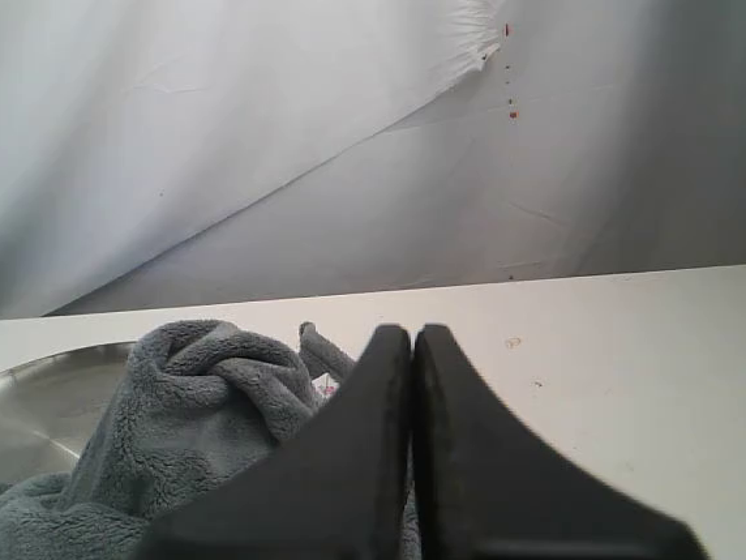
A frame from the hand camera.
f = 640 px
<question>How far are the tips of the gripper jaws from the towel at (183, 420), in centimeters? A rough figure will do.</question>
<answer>Roughly 25cm</answer>
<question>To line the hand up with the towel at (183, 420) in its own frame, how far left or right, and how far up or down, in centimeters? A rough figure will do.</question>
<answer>11cm left, 13cm down</answer>
